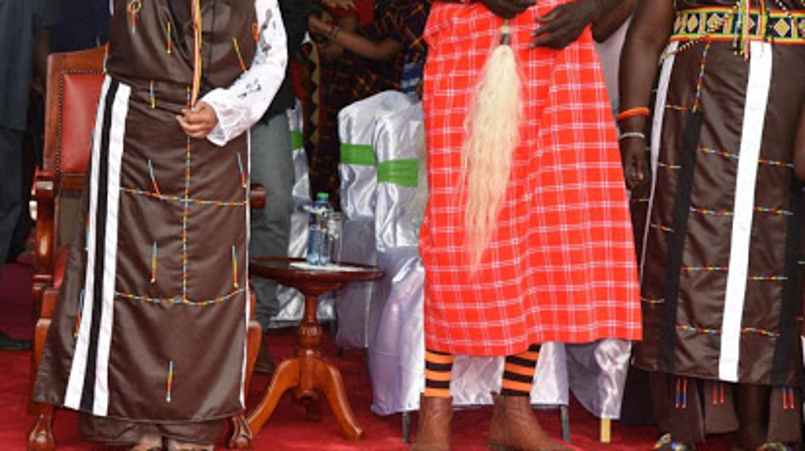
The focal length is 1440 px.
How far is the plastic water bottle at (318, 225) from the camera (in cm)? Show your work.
Edges: (323, 192), (317, 265)
Real size ≈ 26.1 cm
Size in the image = √((323 − 317)² + (265 − 192)²) = 73 px
Depth = focal length × real size ÷ size in the image = 1440 × 26.1 ÷ 73 = 514.8 cm
